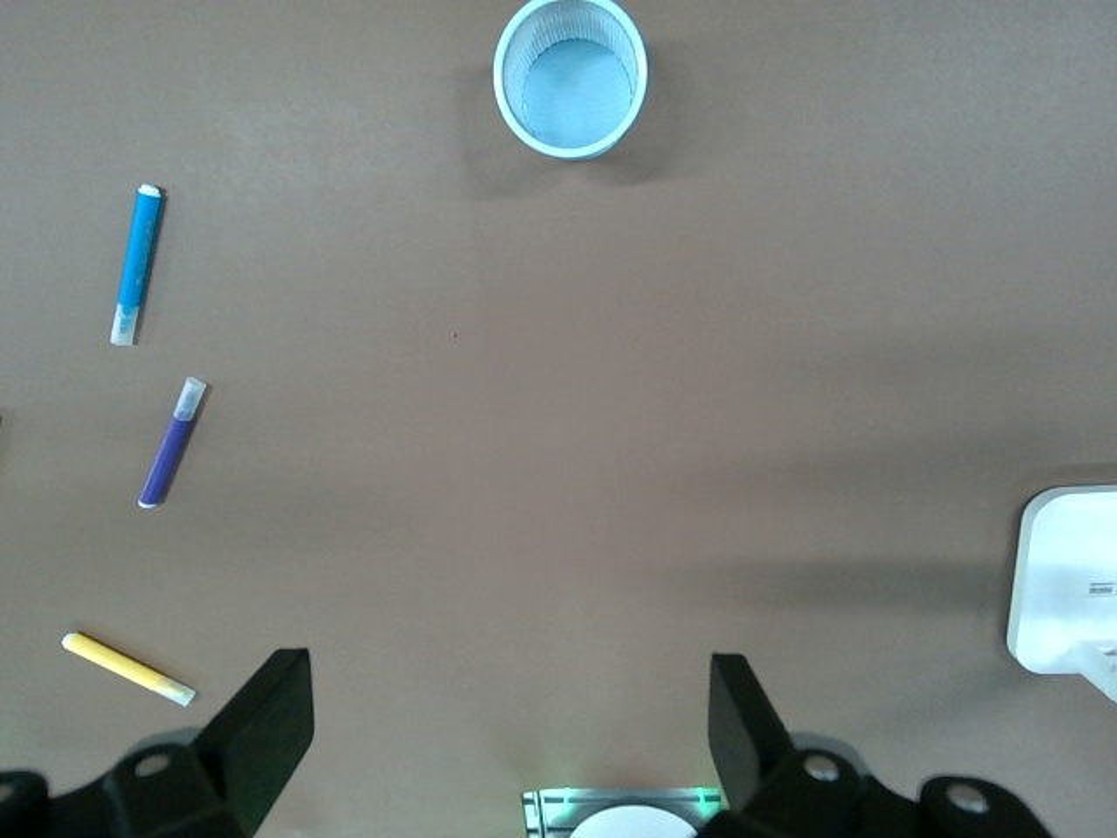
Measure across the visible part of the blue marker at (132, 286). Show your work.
Actual span ≈ 13.6 cm
Endpoints: (121, 344), (153, 185)
Apparent span = √((153 − 121)² + (344 − 185)²) = 162 px
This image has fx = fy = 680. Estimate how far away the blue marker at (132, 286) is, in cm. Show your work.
Distance = focal length × actual span / apparent span = 680 × 13.6 / 162 = 57.1 cm
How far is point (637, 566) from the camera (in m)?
0.59
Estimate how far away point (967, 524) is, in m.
0.56
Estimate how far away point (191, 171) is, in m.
0.52
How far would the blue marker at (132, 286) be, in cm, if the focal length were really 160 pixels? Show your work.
Distance = focal length × actual span / apparent span = 160 × 13.6 / 162 = 13.4 cm
